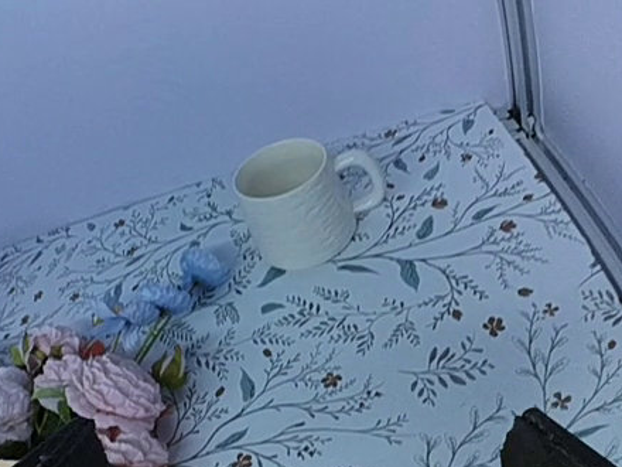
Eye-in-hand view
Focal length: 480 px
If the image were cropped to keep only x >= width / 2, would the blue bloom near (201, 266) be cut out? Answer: yes
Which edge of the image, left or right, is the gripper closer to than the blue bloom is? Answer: right
